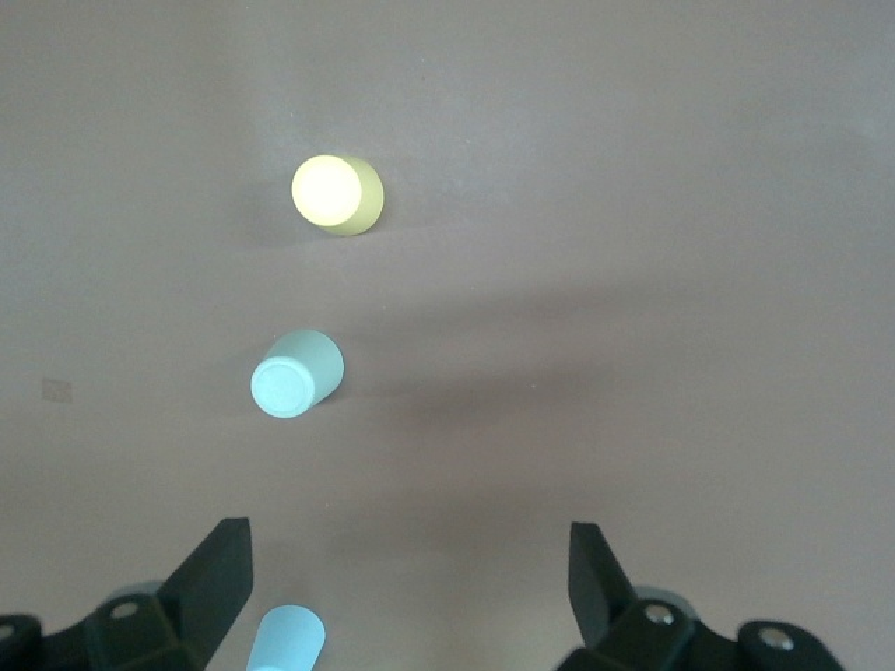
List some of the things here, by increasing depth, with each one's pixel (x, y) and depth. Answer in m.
1. light blue cup: [301, 369], 0.465 m
2. light blue cup: [288, 638], 0.570 m

